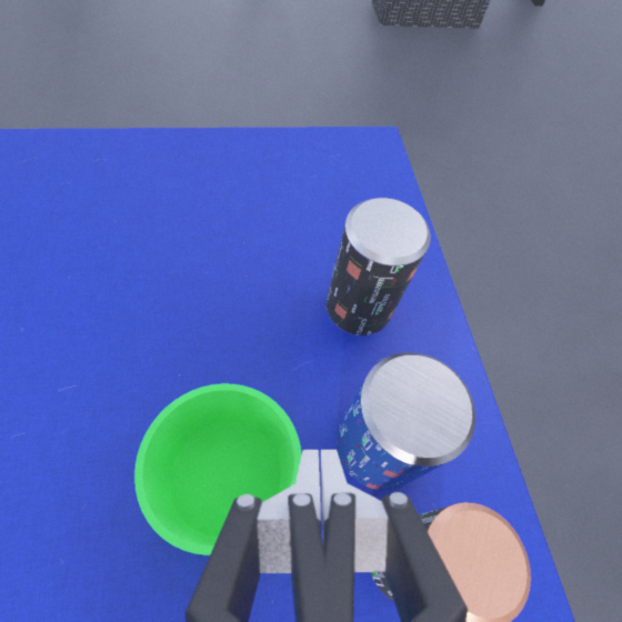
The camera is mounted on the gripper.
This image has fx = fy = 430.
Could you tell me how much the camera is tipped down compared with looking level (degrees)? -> Approx. 59°.
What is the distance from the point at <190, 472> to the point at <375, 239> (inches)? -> Approx. 8.9 inches.
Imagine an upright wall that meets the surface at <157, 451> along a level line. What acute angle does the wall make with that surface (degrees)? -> Approx. 5°.
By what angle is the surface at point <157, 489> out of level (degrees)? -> Approx. 82°.
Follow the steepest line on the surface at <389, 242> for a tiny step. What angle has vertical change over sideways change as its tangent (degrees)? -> Approx. 0°.
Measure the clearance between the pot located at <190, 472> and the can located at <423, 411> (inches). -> Approx. 1.4 inches.
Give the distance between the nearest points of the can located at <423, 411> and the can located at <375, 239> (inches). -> Approx. 2.5 inches.
